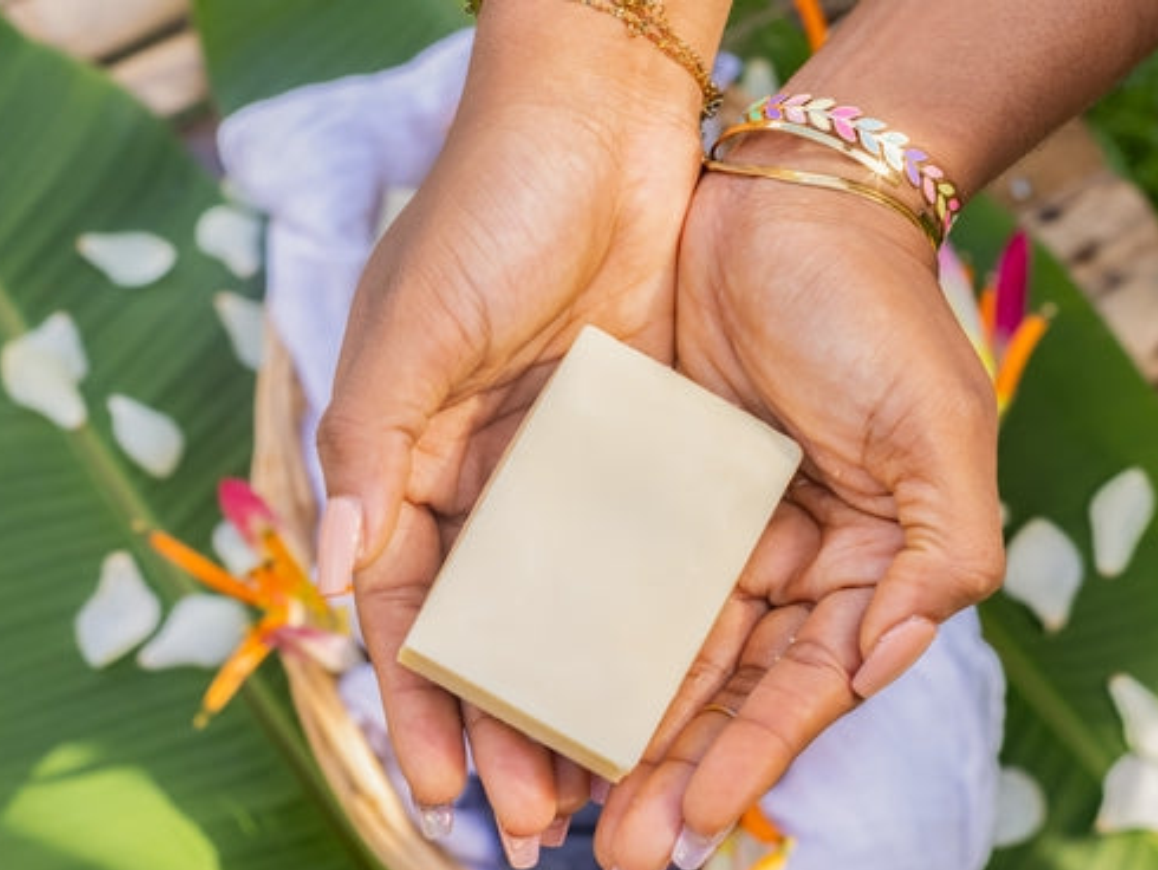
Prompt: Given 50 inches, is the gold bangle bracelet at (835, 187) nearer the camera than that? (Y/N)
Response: Y

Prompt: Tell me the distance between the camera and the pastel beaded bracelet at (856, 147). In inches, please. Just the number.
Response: 22.0

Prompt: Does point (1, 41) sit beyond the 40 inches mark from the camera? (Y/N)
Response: N

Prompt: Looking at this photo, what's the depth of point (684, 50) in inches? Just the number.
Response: 23.1

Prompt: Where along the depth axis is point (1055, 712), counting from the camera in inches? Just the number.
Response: 25.3

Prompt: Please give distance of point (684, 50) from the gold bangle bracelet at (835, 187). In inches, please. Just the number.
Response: 2.5

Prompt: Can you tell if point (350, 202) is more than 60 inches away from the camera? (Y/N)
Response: N

